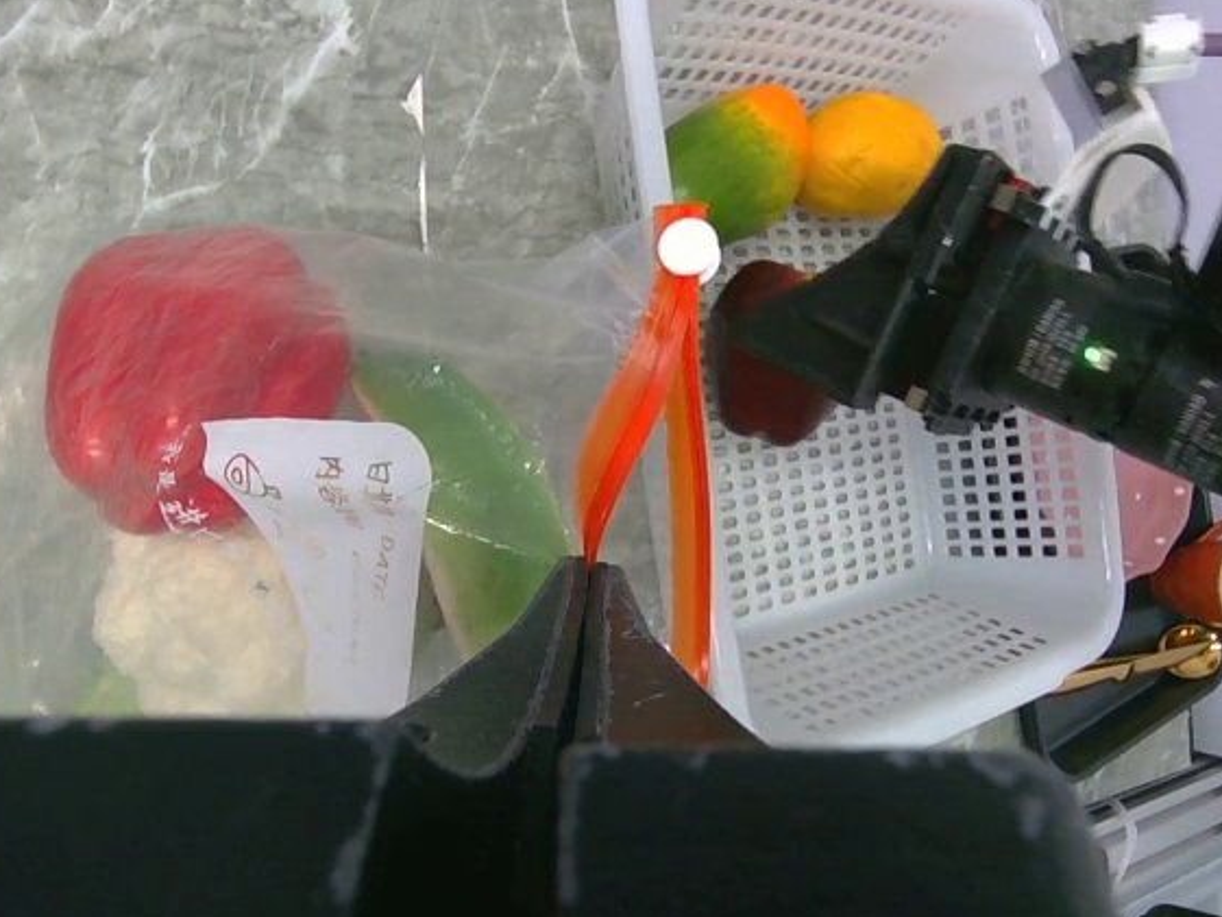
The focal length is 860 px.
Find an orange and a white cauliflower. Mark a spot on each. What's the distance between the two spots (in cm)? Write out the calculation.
Orange: at (872, 149), depth ~ 43.2 cm
White cauliflower: at (188, 617), depth ~ 26.3 cm
Difference across the image ~ 33.6 cm
Depth difference = 43.2 - 26.3 = 16.9 cm
Straight-line distance = sqrt(difference across the image**2 + depth difference**2) = sqrt(33.6**2 + 16.9**2) = 37.6 cm
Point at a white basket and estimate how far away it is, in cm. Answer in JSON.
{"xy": [924, 608], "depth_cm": 48.2}
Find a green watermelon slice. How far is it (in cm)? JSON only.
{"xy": [471, 499], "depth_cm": 24.6}
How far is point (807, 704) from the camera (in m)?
0.386
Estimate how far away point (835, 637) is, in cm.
45.3
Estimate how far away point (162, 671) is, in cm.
27.2
